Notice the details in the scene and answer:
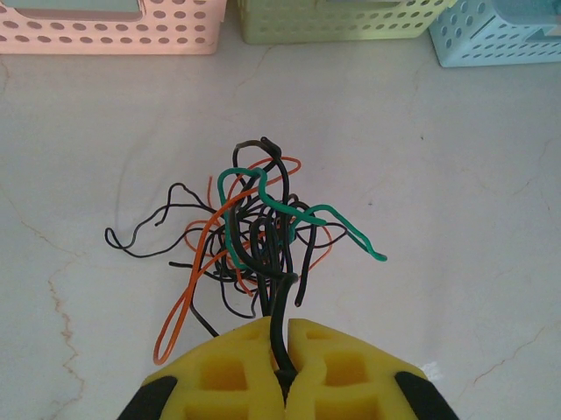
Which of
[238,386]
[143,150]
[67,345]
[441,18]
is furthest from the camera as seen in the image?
[441,18]

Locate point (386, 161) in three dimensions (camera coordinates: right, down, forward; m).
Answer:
(0.100, -0.046, 0.329)

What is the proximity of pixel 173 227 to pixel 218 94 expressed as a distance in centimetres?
12.5

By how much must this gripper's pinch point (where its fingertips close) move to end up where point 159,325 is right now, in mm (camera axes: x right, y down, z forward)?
(-92, 51, 163)

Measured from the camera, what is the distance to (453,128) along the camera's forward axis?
14.01 inches

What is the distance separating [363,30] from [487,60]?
5.83 inches

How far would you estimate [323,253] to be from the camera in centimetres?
29.6

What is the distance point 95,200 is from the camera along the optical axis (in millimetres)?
266

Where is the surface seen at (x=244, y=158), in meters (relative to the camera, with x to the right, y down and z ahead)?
(-0.031, -0.044, 0.299)

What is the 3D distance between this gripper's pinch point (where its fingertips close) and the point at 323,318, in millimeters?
201

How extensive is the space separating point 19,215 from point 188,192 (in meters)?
0.123

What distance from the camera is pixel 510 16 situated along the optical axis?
0.292 metres

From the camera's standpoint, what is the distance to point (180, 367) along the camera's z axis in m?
0.068

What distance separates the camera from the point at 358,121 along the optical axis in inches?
13.10

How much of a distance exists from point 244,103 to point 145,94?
3.31 inches

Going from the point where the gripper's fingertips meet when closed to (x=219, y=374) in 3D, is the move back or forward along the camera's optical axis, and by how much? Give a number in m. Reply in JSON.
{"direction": "back", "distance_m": 0.023}

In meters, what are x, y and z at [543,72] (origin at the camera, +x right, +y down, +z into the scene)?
(0.309, -0.162, 0.402)

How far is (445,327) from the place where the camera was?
30.5 cm

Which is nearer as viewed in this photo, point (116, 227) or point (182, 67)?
point (116, 227)

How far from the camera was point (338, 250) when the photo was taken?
299mm

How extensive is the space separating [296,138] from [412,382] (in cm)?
27.1

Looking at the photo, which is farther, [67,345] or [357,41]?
[357,41]

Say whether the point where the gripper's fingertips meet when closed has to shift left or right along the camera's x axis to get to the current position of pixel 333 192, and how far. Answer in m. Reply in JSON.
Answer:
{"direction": "right", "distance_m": 0.046}

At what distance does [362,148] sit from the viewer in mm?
327

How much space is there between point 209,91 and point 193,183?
0.087m

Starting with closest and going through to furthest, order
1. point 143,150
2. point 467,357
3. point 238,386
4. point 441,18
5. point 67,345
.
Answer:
point 238,386 < point 67,345 < point 143,150 < point 467,357 < point 441,18
